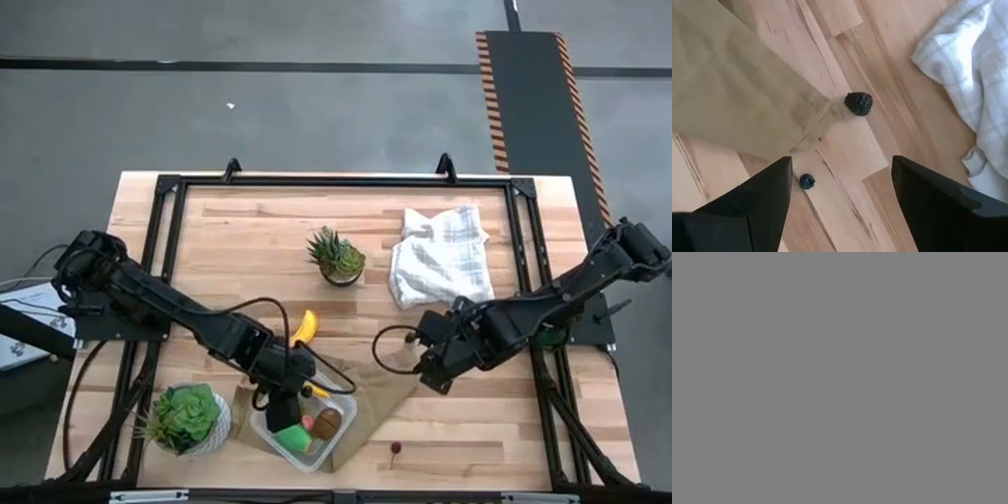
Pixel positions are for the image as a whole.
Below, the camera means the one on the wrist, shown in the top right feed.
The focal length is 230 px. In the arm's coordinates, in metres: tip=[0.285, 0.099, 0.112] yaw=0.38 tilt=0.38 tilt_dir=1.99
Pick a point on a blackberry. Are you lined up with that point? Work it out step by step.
Blackberry: at (859, 104)
Spot straight below the gripper: (836, 146)
Offset right in the picture ≈ 0.022 m
Offset up in the picture ≈ 0.041 m
Picture right, in the arm's axes = (cos(yaw), sin(yaw)) = (cos(0.38), sin(0.38)) = (0.929, 0.371)
Picture up, in the arm's axes = (-sin(yaw), cos(yaw)) = (-0.371, 0.929)
Move = offset right × picture right + offset up × picture up = 0.022 × (0.929, 0.371) + 0.041 × (-0.371, 0.929) = (0.005, 0.046) m
Target = tip + move = (0.285, 0.099) + (0.005, 0.046) = (0.290, 0.145) m
Distance to move = √(0.005² + 0.046²) = 0.046 m
Lined up (within 0.02 m)? 0.046 ≥ 0.02, so no
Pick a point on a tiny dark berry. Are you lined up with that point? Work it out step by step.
Tiny dark berry: at (806, 183)
Spot straight below the gripper: (836, 146)
Offset right in the picture ≈ -0.029 m
Offset up in the picture ≈ -0.036 m
Picture right, in the arm's axes = (cos(yaw), sin(yaw)) = (cos(0.38), sin(0.38)) = (0.929, 0.371)
Picture up, in the arm's axes = (-sin(yaw), cos(yaw)) = (-0.371, 0.929)
Move = offset right × picture right + offset up × picture up = -0.029 × (0.929, 0.371) + (-0.036) × (-0.371, 0.929) = (-0.014, -0.044) m
Target = tip + move = (0.285, 0.099) + (-0.014, -0.044) = (0.271, 0.055) m
Distance to move = √((-0.014)² + (-0.044)²) = 0.046 m
Lined up (within 0.02 m)? 0.046 ≥ 0.02, so no
